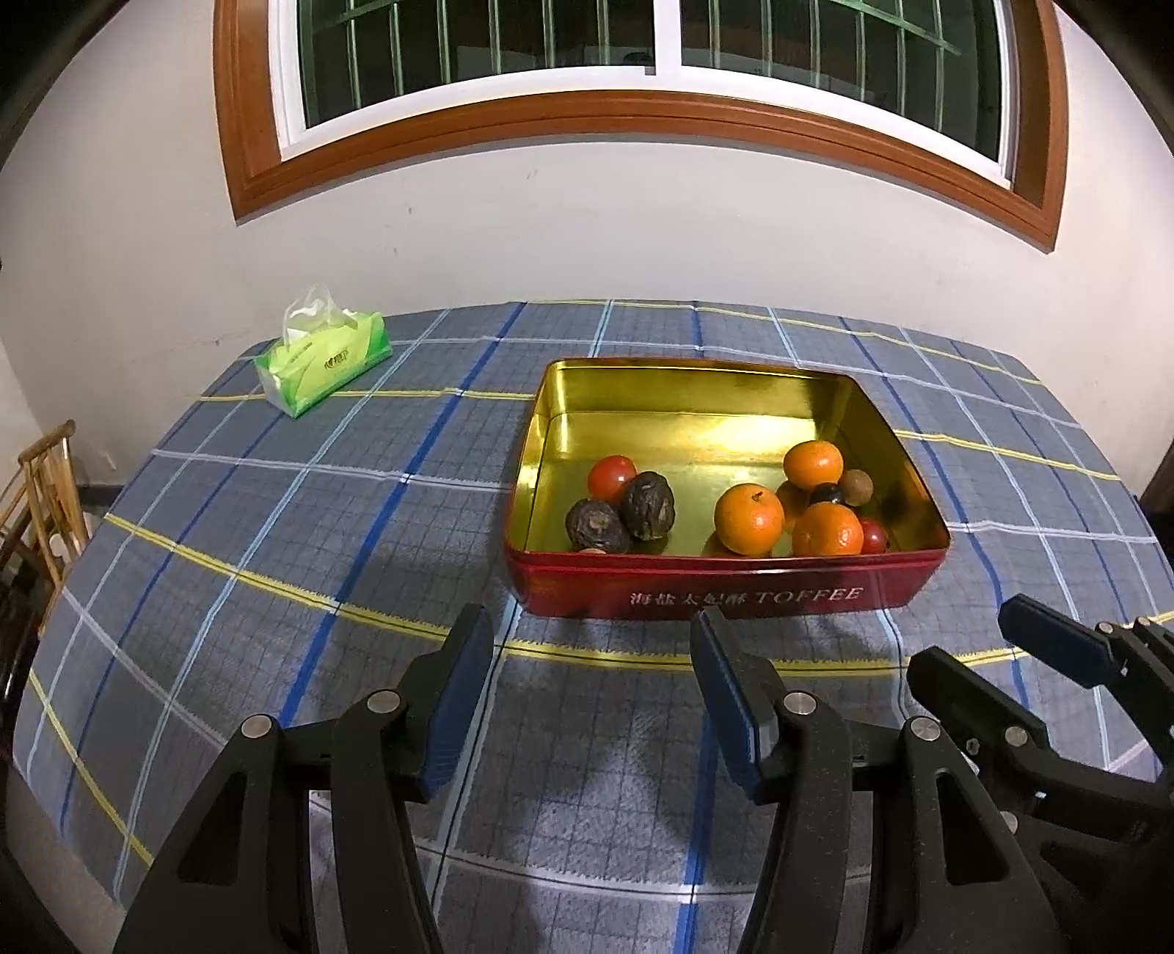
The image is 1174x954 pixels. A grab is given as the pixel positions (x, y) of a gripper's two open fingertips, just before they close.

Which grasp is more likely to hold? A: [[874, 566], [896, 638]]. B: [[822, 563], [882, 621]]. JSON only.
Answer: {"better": "B", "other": "off_balance"}

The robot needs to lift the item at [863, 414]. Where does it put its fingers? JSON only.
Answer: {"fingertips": [[495, 480], [570, 473]]}

